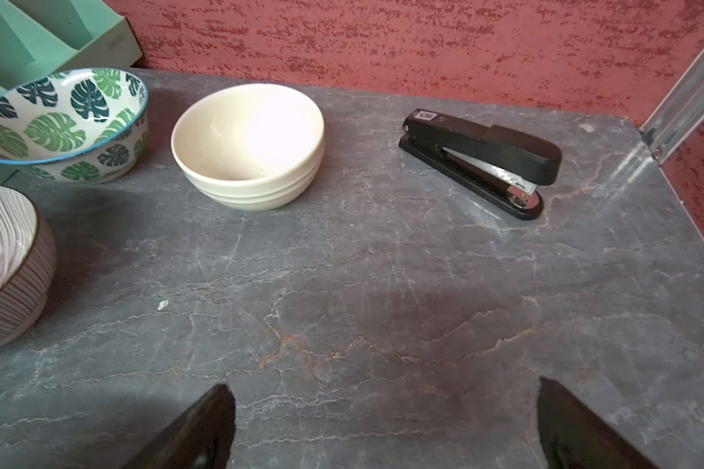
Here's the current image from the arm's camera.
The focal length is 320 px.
| lateral move to align with the stapler at (481, 161) | 9.0 cm to the right |
| Aim at the cream bowl at (248, 146) image vertical direction | up |
| the stapler at (481, 161) vertical displacement from fingertip boresight, wrist camera | 0.6 cm up |
| the stapler at (481, 161) forward offset from the gripper tips along the gripper's axis | 21.8 cm |
